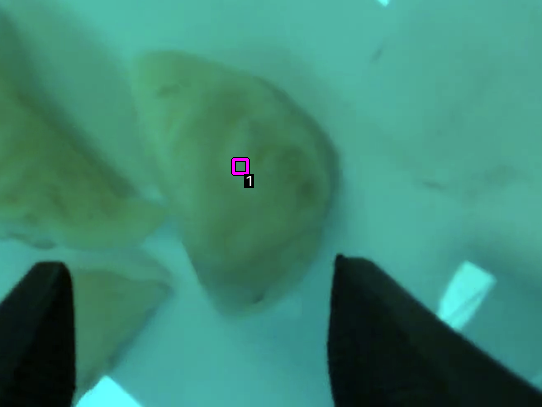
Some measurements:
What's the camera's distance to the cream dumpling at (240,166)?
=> 141mm
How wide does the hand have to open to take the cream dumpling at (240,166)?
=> 34mm
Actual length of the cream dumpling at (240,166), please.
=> 49mm
